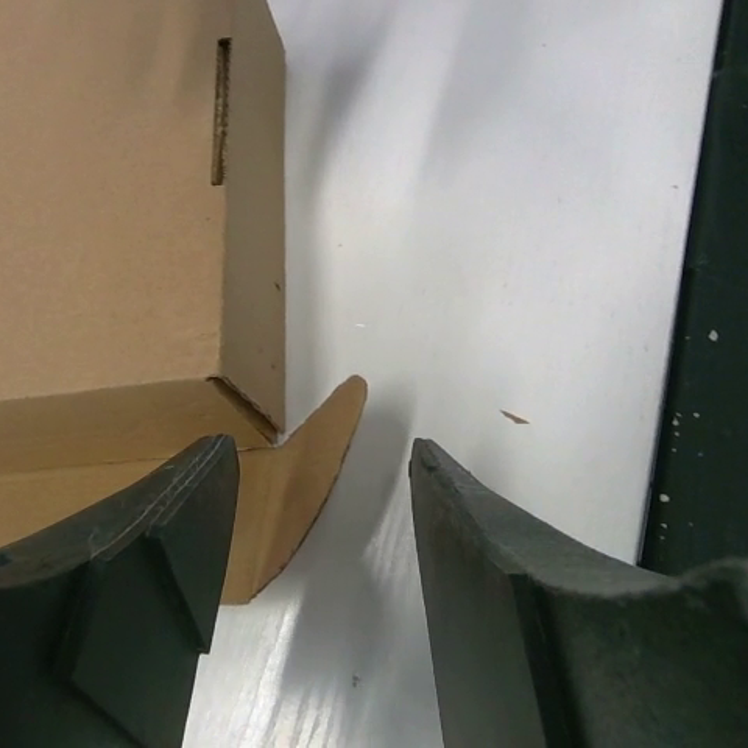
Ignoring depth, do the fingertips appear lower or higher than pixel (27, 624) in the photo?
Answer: higher
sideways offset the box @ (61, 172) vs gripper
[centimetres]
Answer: 8.7 left
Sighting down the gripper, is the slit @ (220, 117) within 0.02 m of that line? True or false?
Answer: false
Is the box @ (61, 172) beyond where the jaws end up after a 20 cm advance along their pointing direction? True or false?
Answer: false
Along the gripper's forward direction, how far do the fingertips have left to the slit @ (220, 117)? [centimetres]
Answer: 10.0
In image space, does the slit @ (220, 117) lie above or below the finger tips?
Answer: above
